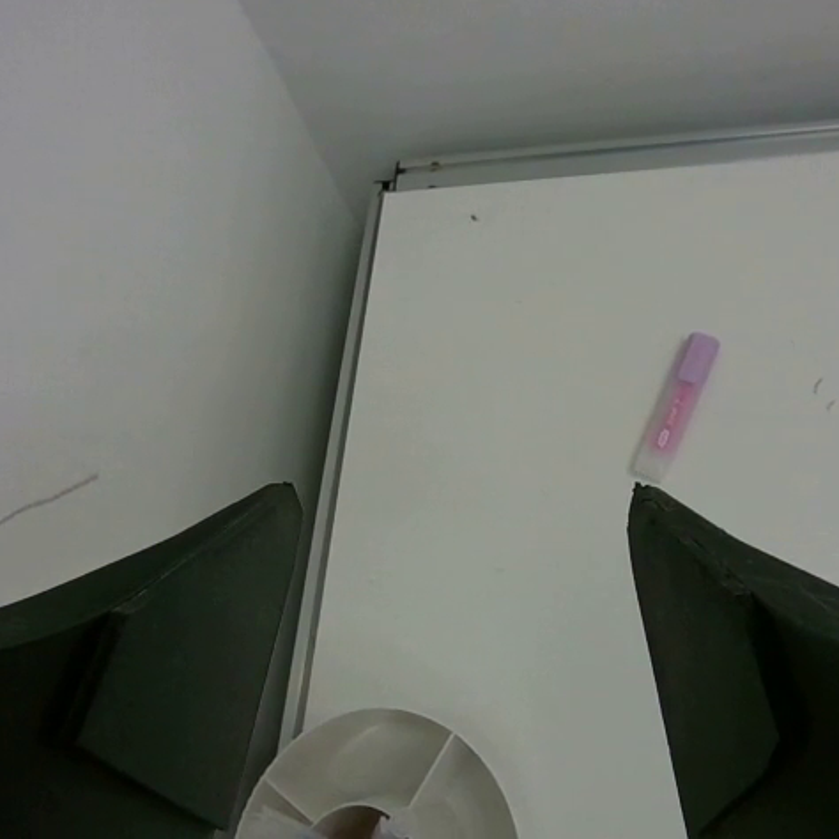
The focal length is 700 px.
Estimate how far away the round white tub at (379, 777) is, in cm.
36.4
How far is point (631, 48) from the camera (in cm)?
58.3
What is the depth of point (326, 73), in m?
0.620
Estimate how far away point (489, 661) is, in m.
0.451
